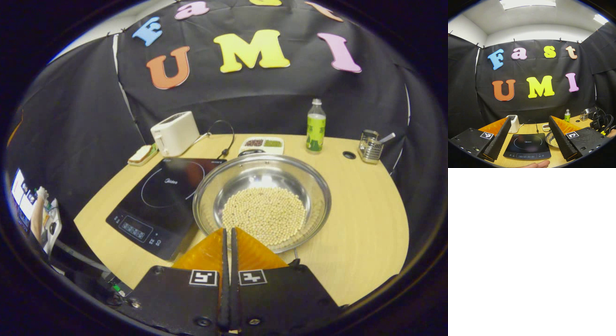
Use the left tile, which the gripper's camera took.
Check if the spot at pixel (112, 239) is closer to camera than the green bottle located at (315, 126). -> Yep
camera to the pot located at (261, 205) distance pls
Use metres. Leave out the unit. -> 0.332
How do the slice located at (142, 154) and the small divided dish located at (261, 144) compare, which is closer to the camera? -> small divided dish
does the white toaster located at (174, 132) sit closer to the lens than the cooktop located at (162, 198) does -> Nope
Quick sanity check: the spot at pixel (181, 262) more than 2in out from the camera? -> Yep
